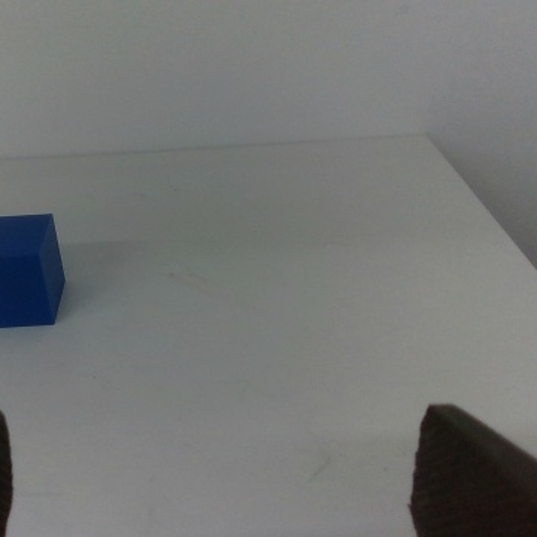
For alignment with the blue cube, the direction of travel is left.
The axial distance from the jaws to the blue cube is 0.260 metres.
